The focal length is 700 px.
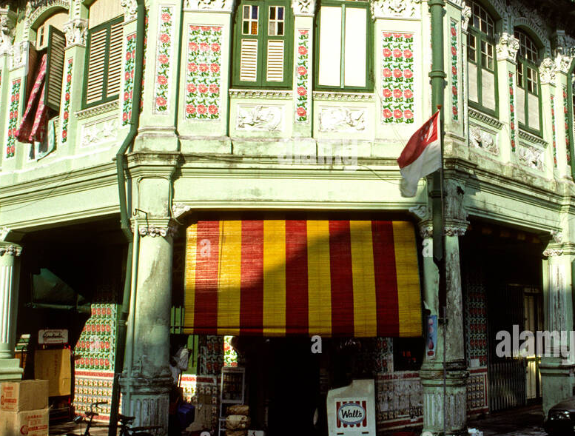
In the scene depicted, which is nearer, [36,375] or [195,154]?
[195,154]

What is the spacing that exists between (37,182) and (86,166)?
148 centimetres

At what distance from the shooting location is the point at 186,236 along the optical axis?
11.5 meters

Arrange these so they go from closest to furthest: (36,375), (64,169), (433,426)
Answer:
(433,426)
(64,169)
(36,375)

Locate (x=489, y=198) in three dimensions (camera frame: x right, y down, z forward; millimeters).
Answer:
(3594, -342, 12236)

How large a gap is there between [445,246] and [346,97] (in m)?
2.91

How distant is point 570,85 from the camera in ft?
49.1

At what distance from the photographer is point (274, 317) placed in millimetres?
10407

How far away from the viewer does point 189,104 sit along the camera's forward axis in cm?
1124

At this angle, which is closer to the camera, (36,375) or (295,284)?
(295,284)

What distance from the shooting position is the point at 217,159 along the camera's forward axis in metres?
10.9

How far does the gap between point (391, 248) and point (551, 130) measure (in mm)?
5960

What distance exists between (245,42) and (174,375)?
571 cm

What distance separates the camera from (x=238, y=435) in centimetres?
1059

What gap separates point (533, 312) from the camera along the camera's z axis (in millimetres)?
18116

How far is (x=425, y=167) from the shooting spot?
10396 millimetres

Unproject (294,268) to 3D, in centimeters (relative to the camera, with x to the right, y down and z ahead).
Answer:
(12, 77, 1075)

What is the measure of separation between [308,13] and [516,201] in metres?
5.30

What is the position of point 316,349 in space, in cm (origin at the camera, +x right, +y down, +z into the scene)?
(51, 230, 1230)

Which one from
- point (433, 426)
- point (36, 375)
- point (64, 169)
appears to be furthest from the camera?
point (36, 375)

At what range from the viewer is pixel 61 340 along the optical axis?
15.6 m

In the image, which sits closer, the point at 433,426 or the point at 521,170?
the point at 433,426

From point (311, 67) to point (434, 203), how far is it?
9.79 feet
